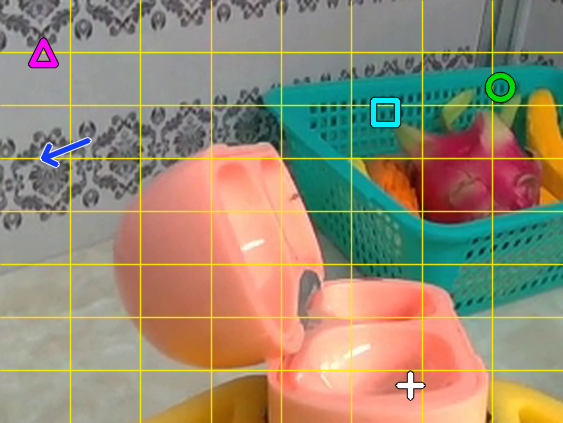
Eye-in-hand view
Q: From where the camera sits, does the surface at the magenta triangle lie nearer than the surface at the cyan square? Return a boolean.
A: true
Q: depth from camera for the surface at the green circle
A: 74.6 cm
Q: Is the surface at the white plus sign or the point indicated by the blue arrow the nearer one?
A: the surface at the white plus sign
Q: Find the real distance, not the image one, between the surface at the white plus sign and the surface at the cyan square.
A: 63.9 cm
